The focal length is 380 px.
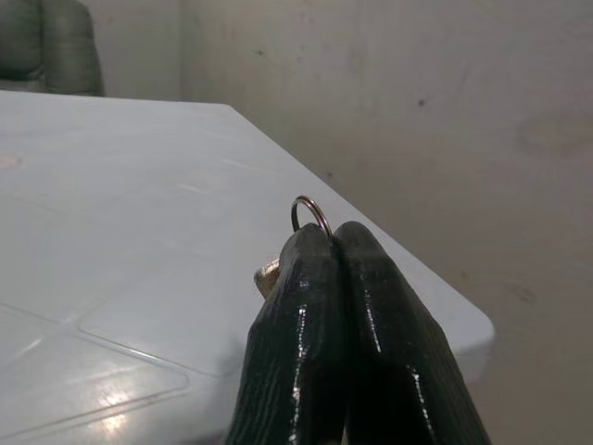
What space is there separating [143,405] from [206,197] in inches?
10.05

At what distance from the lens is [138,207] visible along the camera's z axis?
0.374m

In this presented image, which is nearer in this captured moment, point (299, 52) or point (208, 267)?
point (208, 267)

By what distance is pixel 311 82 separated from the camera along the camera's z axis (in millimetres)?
764

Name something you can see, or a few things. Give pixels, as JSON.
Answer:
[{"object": "key ring", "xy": [313, 209]}]

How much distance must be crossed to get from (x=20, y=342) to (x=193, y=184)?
259mm

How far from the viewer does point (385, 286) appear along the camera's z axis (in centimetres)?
6.8

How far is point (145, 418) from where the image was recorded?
182 mm

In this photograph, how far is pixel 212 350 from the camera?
223 mm

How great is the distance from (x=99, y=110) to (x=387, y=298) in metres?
0.926

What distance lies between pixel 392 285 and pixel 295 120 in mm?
764

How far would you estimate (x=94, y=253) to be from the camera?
0.965 ft

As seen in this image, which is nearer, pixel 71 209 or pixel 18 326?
pixel 18 326

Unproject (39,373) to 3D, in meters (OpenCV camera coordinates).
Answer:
(-0.135, 0.082, 0.196)

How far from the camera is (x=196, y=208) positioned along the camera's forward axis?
15.36 inches

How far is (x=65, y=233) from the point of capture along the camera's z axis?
0.317m

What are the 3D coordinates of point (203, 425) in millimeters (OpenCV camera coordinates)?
(-45, 102, 182)
